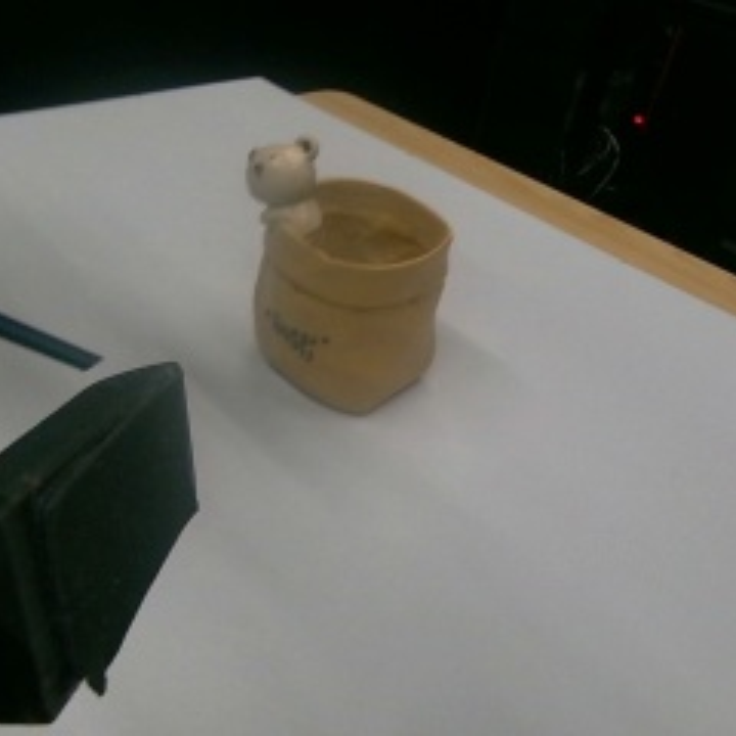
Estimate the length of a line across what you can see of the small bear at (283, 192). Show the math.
Actual span ≈ 3.0 cm
Edge pixels: (281, 146), (285, 226)
Span in the image = √((285 − 281)² + (226 − 146)²) = 80 px
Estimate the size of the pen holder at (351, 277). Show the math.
Actual span ≈ 10.2 cm
Edge pixels: (332, 407), (365, 182)
Span in the image = √((365 − 332)² + (407 − 182)²) = 227 px
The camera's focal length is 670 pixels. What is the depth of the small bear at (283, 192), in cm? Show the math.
Depth = focal length × actual span / span in the image = 670 × 3.0 / 80 = 25.1 cm
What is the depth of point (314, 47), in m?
1.08
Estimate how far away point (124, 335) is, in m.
0.31
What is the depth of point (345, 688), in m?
0.20
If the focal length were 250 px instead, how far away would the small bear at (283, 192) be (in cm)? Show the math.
Depth = focal length × actual span / span in the image = 250 × 3.0 / 80 = 9.4 cm
